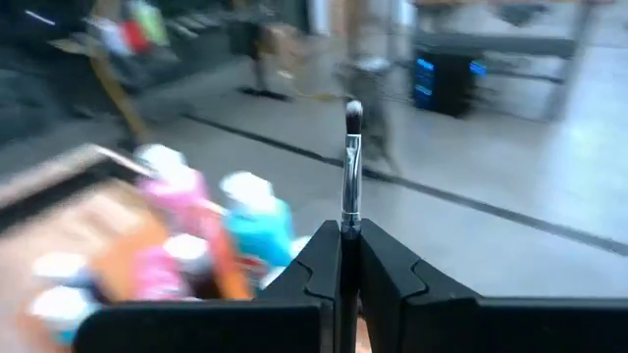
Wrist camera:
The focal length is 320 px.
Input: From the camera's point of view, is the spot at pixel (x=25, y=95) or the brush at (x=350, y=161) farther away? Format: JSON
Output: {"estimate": "spot at pixel (x=25, y=95)"}
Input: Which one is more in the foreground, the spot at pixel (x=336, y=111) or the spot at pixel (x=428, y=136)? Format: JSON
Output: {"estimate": "spot at pixel (x=428, y=136)"}
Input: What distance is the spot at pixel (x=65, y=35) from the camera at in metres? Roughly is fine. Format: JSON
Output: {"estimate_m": 2.8}
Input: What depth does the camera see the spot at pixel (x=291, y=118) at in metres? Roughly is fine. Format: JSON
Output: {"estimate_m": 2.7}
